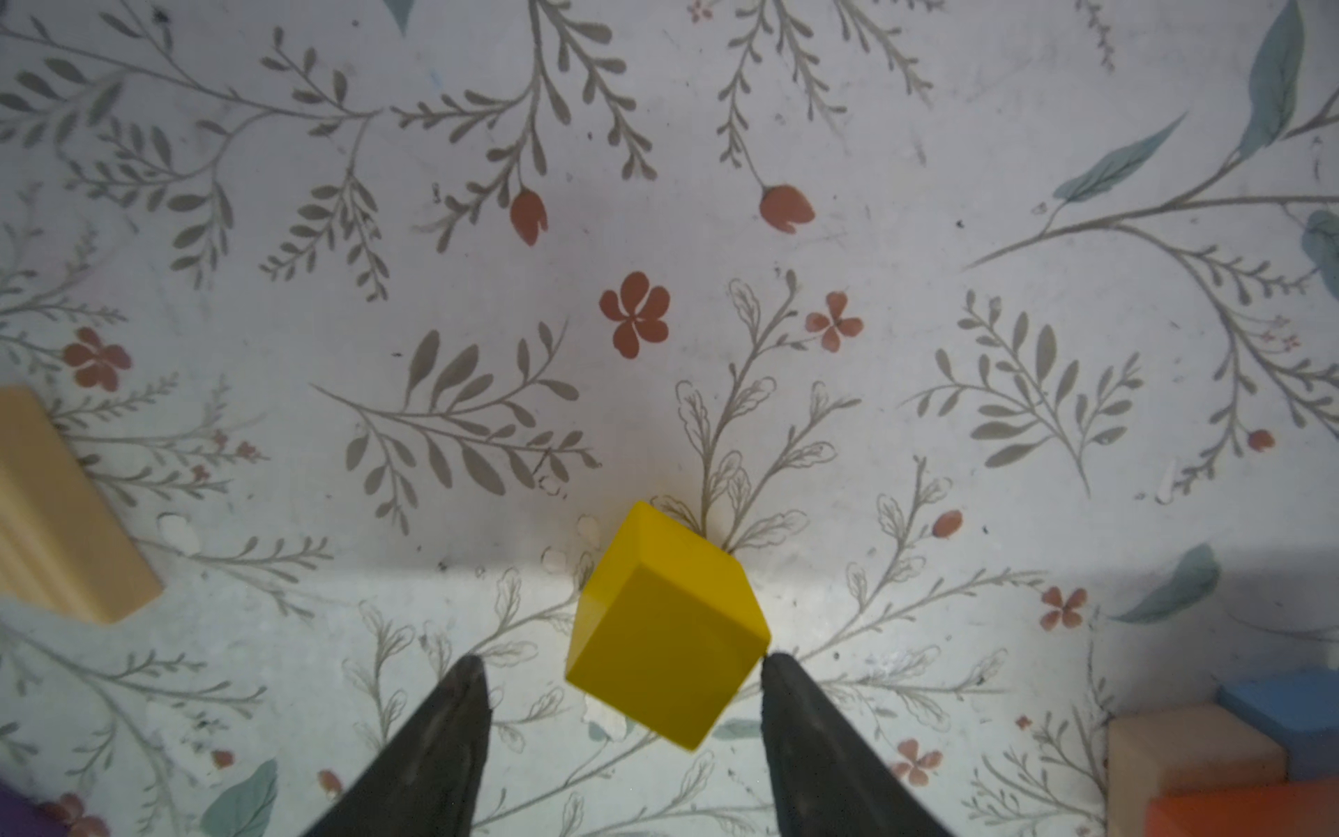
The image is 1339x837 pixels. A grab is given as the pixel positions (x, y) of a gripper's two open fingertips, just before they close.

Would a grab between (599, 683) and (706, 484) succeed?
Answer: Yes

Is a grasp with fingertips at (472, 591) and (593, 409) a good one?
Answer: No

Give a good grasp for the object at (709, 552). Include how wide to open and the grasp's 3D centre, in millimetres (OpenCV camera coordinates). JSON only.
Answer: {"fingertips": [[600, 418], [715, 748]], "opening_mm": 85, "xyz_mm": [7, 40, 113]}

